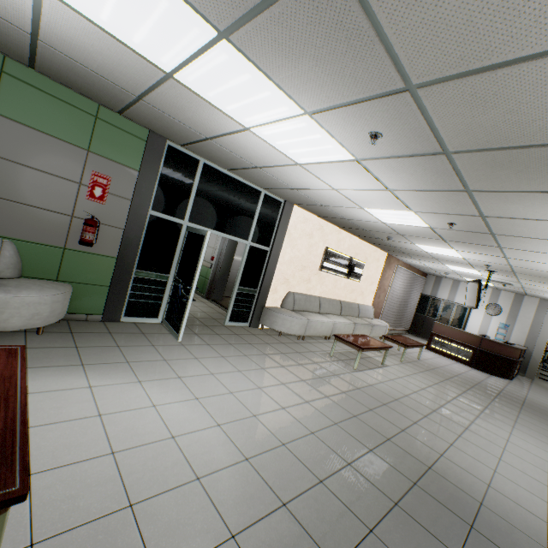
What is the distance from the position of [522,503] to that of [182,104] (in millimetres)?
5954

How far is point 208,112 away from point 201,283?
636 centimetres

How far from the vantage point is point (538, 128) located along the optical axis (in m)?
2.02

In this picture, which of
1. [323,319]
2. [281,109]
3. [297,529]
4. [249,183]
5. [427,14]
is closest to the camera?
[427,14]

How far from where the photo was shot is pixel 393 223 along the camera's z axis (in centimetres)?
595

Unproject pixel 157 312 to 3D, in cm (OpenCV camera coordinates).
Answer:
(-228, 74, 534)

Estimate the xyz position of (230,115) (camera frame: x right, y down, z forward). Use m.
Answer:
(-0.50, -1.84, 3.17)

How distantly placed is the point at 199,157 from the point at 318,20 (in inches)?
155

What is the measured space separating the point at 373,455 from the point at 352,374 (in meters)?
2.54

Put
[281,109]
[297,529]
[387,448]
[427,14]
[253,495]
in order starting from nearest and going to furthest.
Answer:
[427,14] < [297,529] < [253,495] < [281,109] < [387,448]

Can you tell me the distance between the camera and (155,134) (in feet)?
14.9

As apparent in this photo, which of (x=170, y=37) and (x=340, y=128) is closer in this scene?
(x=170, y=37)

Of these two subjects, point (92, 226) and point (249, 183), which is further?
point (249, 183)

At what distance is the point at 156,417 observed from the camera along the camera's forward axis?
8.93 ft

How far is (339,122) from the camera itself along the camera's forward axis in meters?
2.69

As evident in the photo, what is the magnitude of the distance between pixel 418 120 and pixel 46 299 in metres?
4.61

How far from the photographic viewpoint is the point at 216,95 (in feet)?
9.30

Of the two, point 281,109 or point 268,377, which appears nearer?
point 281,109

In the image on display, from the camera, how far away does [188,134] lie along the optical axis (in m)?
4.19

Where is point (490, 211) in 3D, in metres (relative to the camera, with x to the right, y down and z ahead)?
(2.99, -0.87, 3.79)

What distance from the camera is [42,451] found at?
2020mm

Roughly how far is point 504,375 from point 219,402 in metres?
11.0

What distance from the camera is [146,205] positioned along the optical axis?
4.72 metres
